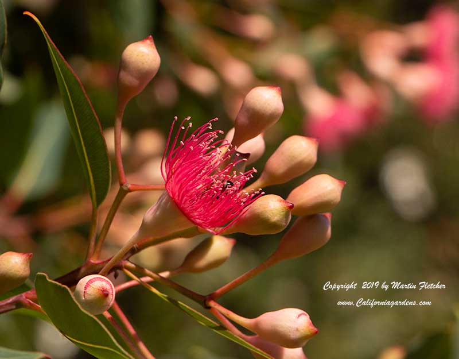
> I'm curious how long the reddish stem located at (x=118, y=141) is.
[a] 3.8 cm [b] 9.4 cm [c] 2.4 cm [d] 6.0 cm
[c]
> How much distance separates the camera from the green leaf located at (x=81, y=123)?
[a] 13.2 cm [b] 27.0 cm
[b]
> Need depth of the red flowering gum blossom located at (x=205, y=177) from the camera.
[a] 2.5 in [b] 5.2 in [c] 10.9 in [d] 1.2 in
[c]
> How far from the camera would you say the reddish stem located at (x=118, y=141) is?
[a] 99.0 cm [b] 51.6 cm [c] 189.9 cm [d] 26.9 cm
[d]
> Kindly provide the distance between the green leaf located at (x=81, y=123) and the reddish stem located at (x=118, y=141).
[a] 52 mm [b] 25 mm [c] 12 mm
[c]
